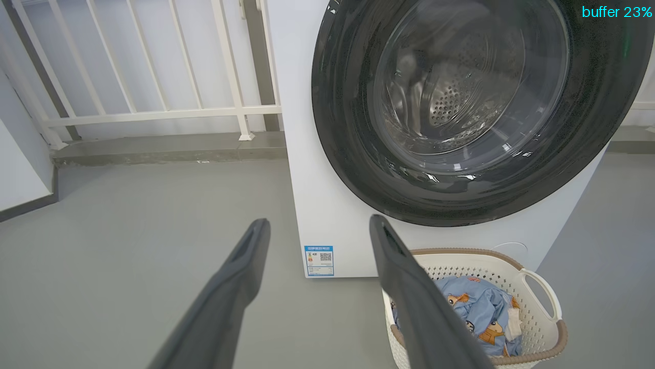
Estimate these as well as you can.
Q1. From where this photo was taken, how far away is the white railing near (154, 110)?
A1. approx. 121.6 cm

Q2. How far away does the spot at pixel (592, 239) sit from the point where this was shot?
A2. approx. 70.4 cm

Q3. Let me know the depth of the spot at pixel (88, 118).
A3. approx. 119.9 cm

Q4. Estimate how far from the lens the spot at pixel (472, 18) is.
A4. approx. 35.4 cm

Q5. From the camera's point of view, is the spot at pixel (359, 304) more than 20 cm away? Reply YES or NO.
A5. YES

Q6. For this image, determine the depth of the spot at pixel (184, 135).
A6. approx. 134.4 cm

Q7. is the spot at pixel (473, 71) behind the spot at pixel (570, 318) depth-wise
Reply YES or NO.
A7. NO

